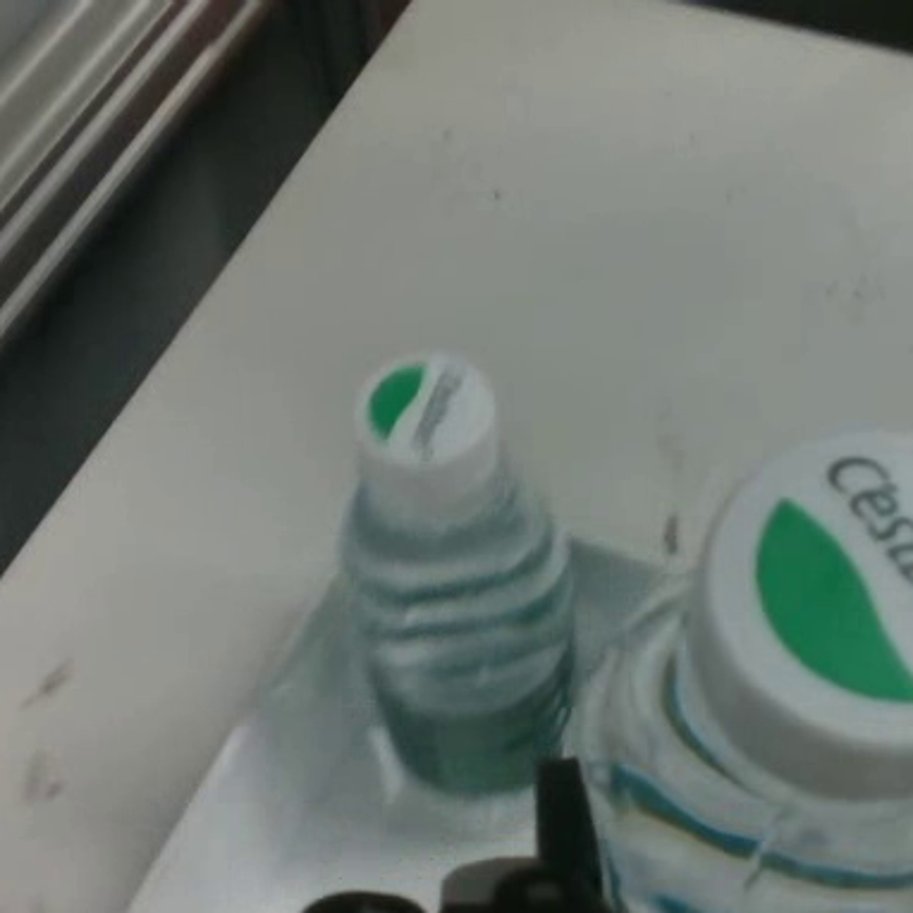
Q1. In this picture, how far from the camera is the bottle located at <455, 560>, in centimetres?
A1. 33.3

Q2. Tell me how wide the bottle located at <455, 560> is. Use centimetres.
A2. 5.5

